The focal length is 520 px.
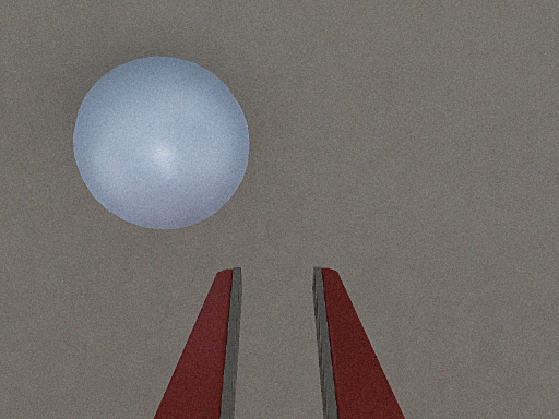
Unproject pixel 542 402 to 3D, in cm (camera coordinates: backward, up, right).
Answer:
(-26.5, -9.9, 13.5)

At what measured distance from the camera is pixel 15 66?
0.402ft

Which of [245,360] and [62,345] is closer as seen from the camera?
[62,345]

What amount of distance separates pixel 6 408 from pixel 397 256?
14.5cm

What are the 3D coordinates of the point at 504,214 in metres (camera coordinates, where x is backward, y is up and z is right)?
(-0.190, -0.002, 0.083)

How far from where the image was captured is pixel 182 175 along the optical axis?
0.10 metres

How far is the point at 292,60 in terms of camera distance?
5.50 inches

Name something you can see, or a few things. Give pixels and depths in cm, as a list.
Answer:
- ball (161, 142): 10.1 cm

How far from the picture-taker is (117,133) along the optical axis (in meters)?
0.10

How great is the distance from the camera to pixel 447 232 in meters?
0.19

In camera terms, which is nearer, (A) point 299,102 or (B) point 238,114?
(B) point 238,114

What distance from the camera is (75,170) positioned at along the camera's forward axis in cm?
13.9

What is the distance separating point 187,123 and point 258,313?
0.10 m

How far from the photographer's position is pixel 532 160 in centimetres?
18.1

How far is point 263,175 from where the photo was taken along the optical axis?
155 millimetres

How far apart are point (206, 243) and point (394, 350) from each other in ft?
0.33

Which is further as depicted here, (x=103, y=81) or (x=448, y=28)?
(x=448, y=28)
